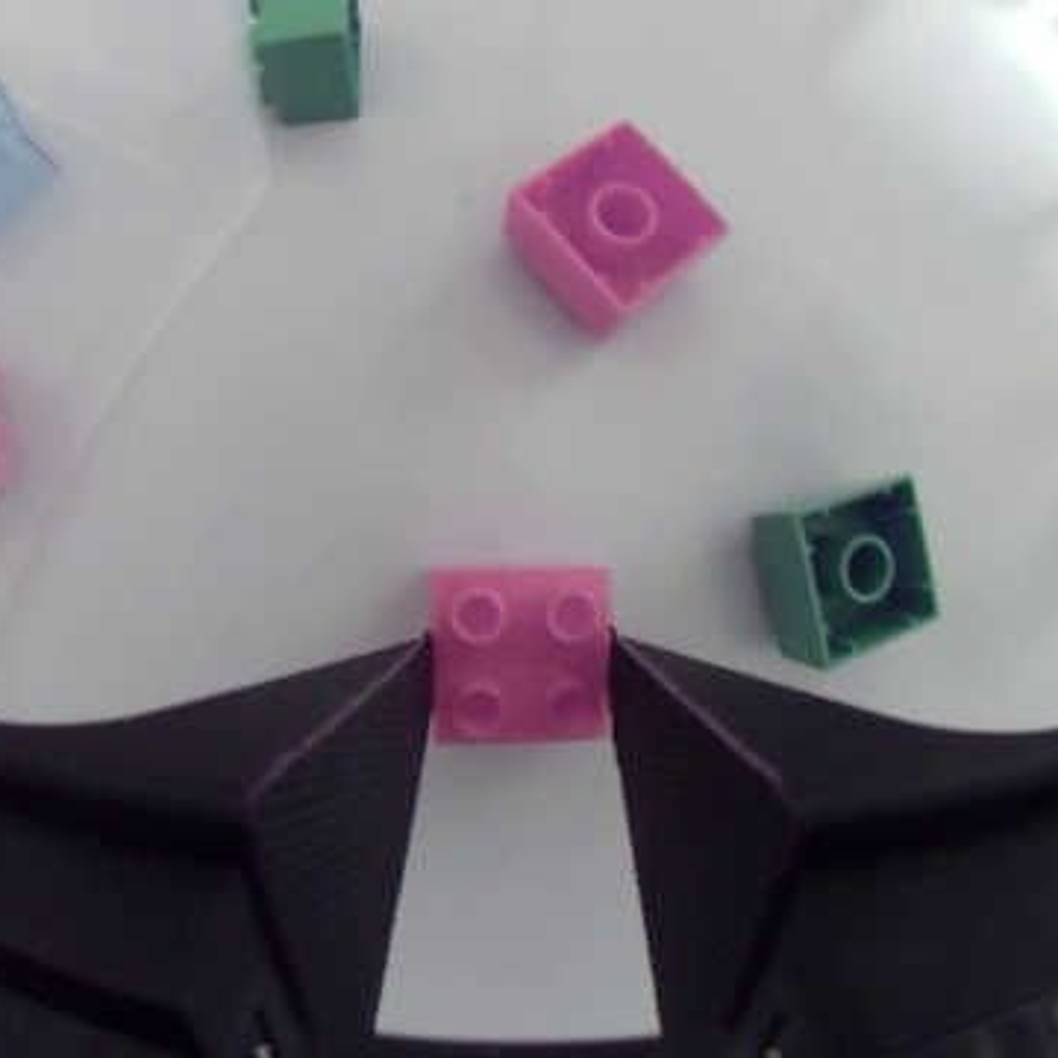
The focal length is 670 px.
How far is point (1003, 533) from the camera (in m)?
0.142
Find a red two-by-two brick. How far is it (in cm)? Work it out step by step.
Location: (521, 653)
Opposite edges: (521, 568), (521, 742)
Size in pixels = 742 - 568 = 174 px
True size: about 2.9 cm
Distance = focal length * true size / size in pixels = 670 * 2.9 / 174 = 11.2 cm
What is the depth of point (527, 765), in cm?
12.6
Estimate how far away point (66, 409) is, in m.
0.121
